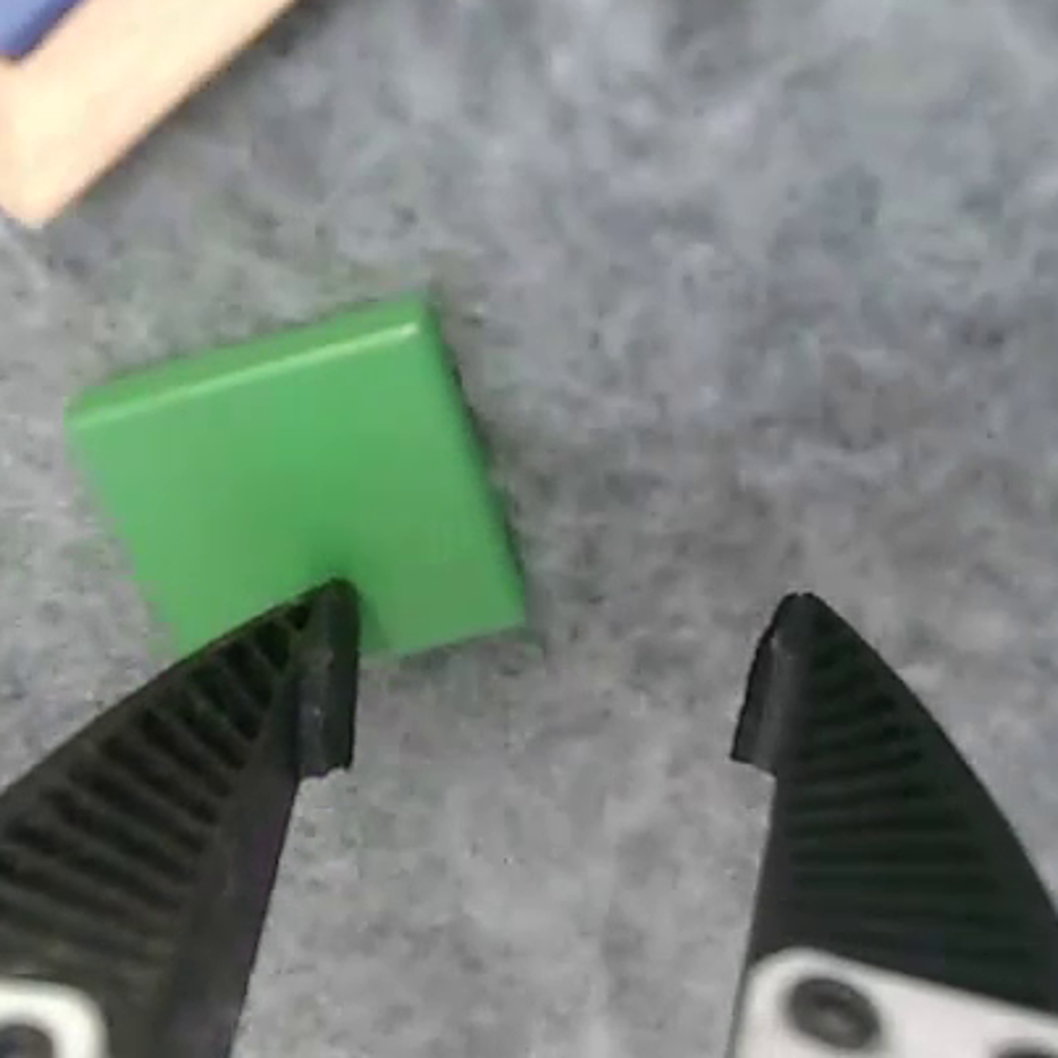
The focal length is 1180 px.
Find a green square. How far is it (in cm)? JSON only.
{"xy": [295, 476], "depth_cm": 11.6}
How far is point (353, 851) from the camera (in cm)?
14.6
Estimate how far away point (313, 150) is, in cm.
10.6
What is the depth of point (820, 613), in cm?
12.1
